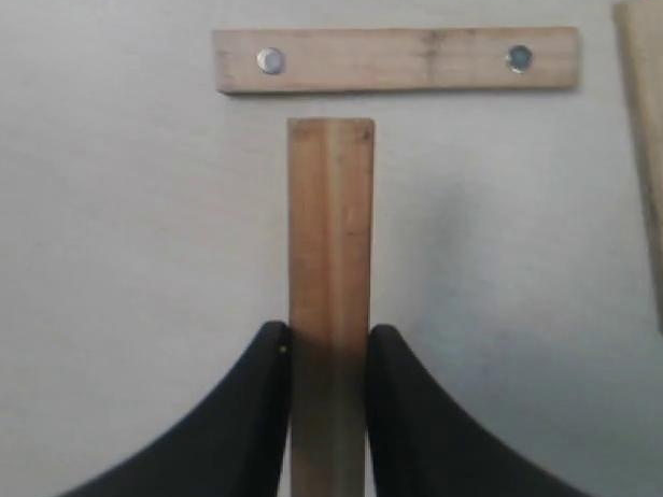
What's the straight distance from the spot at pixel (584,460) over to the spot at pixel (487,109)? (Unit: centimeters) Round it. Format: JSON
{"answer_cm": 13}

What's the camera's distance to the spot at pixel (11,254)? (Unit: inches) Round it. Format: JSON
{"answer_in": 7}

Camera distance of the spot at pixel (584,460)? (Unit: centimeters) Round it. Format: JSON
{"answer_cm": 20}

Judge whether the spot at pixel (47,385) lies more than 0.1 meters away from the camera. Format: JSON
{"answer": true}

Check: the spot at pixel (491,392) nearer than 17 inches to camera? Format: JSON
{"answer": true}

